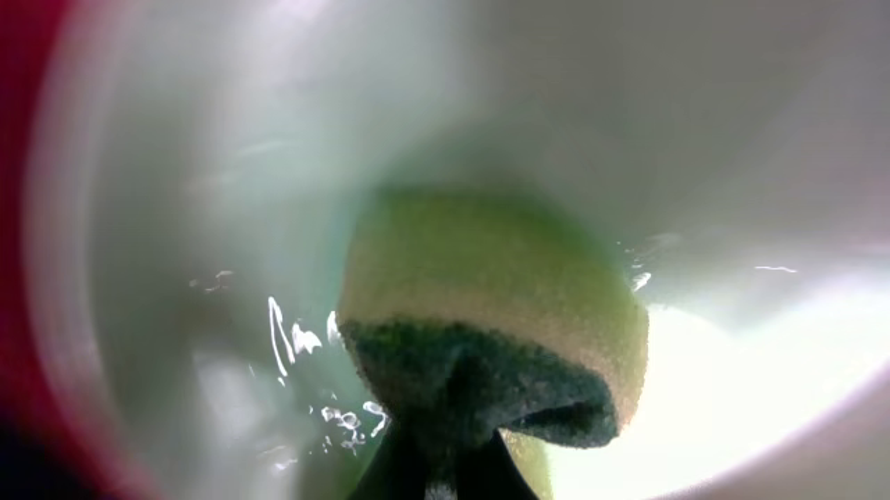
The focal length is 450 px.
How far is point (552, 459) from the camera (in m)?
0.112
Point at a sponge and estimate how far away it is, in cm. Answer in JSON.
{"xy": [495, 313], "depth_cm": 8.6}
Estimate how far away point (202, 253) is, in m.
0.079
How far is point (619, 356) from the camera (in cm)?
9.8
